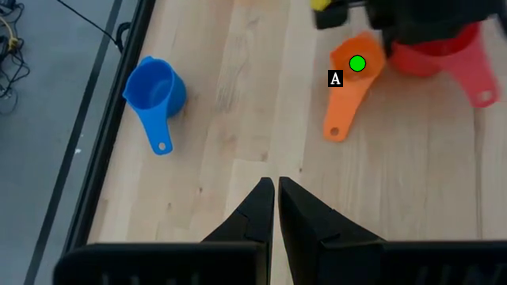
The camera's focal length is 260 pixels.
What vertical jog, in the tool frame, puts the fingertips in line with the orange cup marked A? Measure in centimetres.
up by 4.4cm

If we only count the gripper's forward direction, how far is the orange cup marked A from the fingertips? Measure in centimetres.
21.1cm

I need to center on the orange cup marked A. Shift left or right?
right

